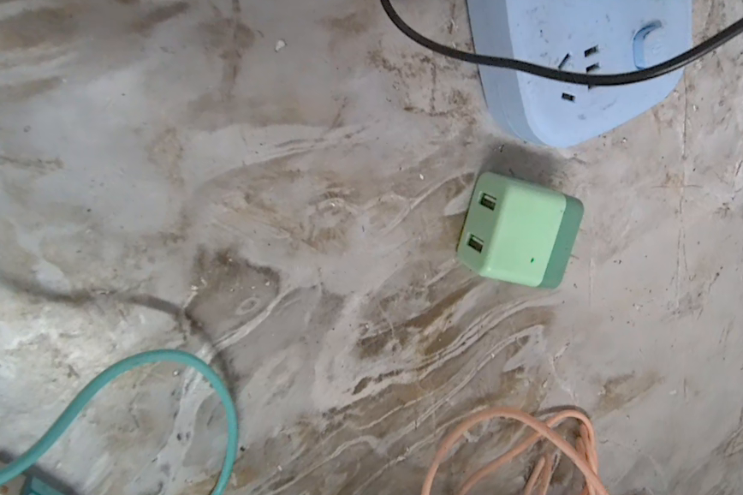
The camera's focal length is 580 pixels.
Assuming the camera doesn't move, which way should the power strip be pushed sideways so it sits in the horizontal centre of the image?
Left
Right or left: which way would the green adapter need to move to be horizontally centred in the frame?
Left
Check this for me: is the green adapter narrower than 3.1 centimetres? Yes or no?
No
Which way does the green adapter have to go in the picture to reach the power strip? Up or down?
Up
